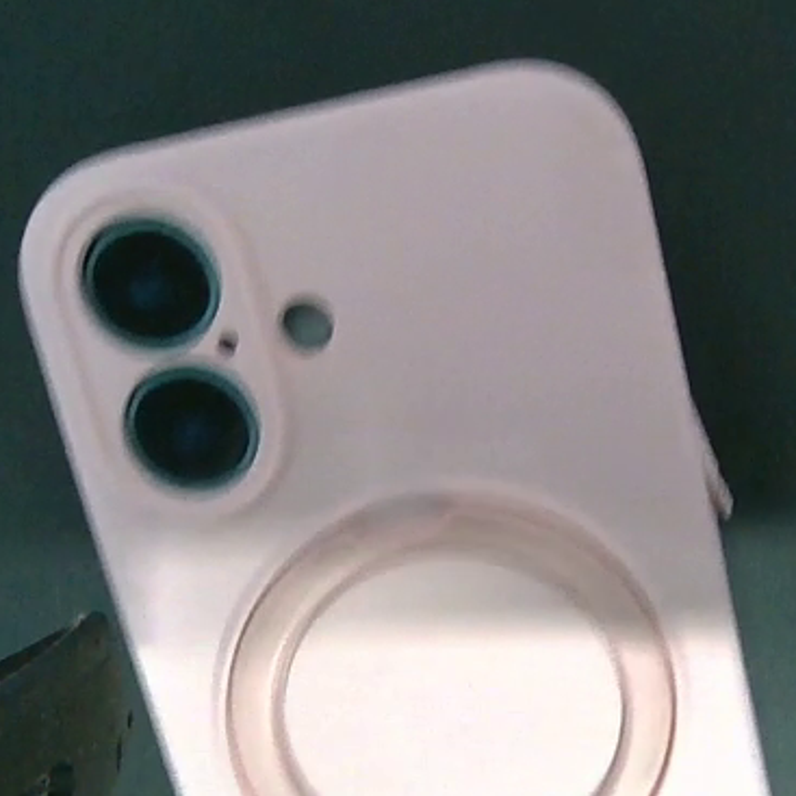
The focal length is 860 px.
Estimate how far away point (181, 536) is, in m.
0.105
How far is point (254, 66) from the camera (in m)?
0.109
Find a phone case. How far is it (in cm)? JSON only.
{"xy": [437, 645], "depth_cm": 10.8}
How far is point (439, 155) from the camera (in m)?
0.100
